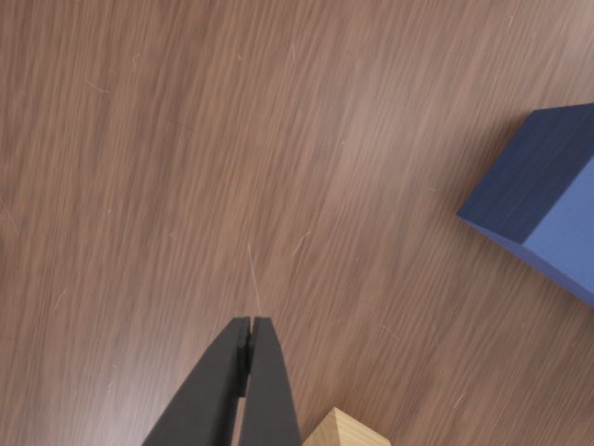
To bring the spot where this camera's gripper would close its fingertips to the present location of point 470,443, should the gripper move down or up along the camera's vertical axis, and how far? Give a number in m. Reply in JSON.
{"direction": "down", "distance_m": 0.079}

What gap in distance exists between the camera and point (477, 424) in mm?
186

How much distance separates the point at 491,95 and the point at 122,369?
205mm

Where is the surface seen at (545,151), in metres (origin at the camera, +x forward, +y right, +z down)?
(0.130, 0.088, -0.025)

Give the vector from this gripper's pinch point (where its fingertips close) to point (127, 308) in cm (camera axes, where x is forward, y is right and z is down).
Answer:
(5.9, -6.5, 0.4)

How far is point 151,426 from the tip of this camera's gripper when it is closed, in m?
0.115

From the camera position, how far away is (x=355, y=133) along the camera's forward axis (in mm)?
153

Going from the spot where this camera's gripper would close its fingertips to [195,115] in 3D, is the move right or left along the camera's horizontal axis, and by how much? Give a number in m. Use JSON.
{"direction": "left", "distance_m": 0.029}

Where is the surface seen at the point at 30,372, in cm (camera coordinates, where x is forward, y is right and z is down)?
(17.4, -12.7, 7.1)

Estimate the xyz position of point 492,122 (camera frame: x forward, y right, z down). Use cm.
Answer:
(15.3, 8.2, -4.2)

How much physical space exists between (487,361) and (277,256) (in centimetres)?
11.5

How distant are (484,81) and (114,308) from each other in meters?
0.188

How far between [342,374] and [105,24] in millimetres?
182

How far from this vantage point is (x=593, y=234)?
115 millimetres

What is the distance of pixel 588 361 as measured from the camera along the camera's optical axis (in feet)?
0.589

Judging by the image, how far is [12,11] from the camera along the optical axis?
14.0cm

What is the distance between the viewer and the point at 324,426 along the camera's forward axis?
0.179 meters

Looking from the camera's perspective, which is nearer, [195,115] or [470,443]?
[195,115]

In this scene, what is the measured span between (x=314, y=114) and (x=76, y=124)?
0.319ft

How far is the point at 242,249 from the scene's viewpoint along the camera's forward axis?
0.534 ft

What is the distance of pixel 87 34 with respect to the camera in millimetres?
142

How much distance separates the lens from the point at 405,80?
0.488 ft

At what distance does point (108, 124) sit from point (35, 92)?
3.0 centimetres
